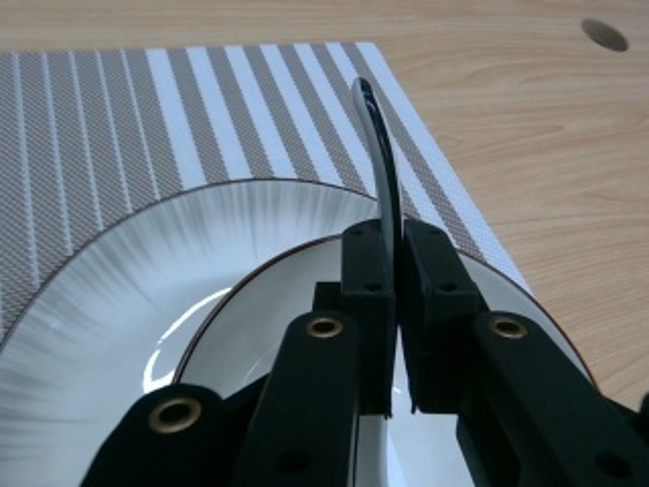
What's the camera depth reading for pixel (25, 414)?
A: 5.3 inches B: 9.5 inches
A: 5.3 inches

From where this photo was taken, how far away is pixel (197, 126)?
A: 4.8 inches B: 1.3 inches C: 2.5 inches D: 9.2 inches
D: 9.2 inches

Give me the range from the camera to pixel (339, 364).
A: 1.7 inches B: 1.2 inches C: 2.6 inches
C: 2.6 inches

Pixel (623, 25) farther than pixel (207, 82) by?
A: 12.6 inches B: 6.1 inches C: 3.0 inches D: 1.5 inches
B: 6.1 inches

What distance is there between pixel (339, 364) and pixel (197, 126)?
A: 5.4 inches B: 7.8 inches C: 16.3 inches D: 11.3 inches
B: 7.8 inches

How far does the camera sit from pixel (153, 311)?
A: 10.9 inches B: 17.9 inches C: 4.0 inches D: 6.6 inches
D: 6.6 inches

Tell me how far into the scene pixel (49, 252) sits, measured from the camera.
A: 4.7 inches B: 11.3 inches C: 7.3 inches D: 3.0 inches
C: 7.3 inches

